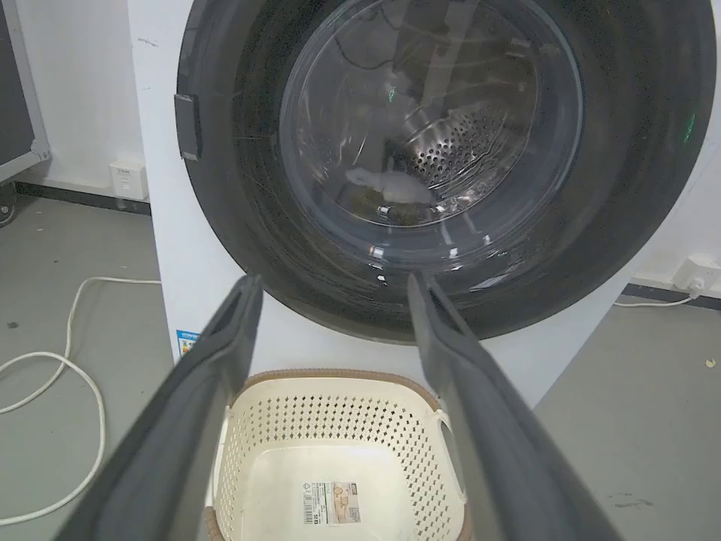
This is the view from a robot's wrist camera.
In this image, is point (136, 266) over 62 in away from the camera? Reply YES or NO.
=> NO
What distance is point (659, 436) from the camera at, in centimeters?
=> 73.8 cm
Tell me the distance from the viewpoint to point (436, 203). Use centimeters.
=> 45.8 cm
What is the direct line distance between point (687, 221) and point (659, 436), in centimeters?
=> 60.9 cm
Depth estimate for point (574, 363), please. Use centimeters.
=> 86.4 cm
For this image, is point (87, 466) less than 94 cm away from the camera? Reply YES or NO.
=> YES
